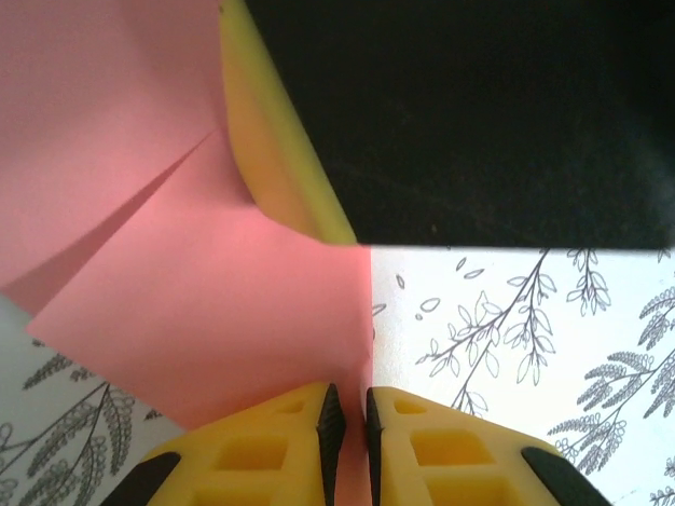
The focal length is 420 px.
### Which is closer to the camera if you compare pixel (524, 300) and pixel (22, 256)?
Pixel (22, 256).

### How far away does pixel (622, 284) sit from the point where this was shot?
118 mm.

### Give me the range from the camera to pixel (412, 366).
100 mm.

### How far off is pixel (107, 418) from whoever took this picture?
82 mm.

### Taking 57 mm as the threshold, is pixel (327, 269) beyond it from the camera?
Yes.

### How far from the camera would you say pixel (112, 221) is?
80 mm.

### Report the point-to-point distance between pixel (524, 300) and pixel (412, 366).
35 mm.

